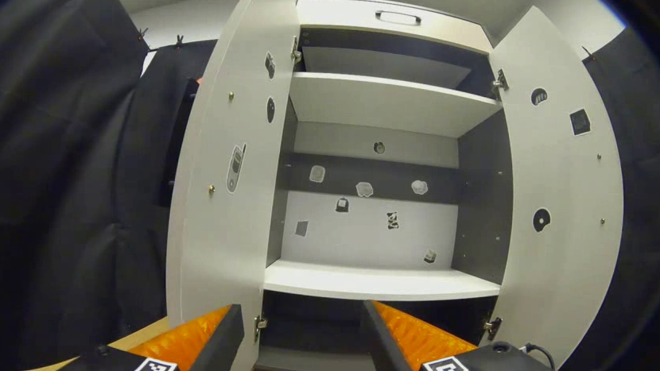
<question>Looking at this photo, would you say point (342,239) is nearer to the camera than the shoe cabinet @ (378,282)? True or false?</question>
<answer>false</answer>
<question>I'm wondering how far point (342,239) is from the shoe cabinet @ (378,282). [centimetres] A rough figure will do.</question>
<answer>~22 centimetres</answer>
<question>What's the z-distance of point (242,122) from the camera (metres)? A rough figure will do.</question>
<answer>Close to 0.24 metres.</answer>
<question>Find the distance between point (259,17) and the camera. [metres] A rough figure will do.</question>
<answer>That's 0.24 metres.</answer>
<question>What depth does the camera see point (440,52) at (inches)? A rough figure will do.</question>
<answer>The camera is 21 inches from point (440,52).</answer>
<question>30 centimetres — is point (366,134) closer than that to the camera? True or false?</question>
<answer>false</answer>
